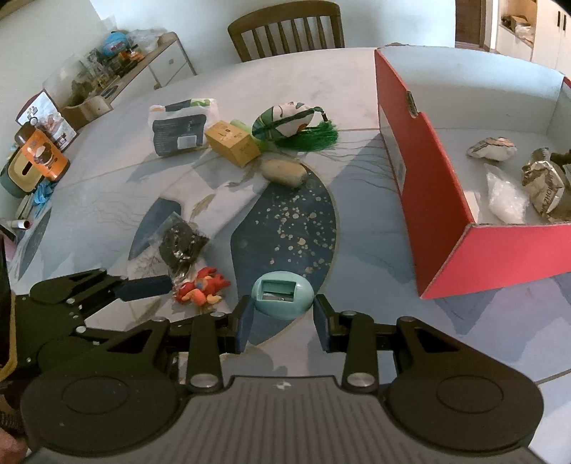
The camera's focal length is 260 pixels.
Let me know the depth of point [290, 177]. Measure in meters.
Estimated at 0.26 m.
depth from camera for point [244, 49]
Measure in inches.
It's about 36 in away.
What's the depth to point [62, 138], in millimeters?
That's 557 mm.
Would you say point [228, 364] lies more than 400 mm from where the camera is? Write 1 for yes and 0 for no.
0
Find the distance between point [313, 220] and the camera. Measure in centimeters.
It's 25 cm away.
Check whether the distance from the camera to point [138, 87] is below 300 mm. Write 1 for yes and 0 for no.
0
